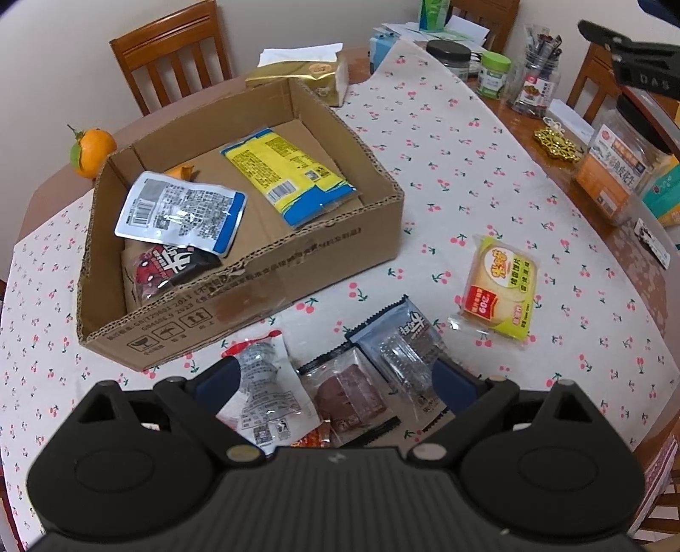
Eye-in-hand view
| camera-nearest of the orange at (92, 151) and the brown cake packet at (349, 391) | the brown cake packet |
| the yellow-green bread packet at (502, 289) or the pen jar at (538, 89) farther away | the pen jar |
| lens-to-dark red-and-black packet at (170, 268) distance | 24.3 centimetres |
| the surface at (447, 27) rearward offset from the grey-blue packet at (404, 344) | 71.1 centimetres |
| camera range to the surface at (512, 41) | 81.8 centimetres |
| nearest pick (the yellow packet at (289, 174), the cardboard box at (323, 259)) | the cardboard box |
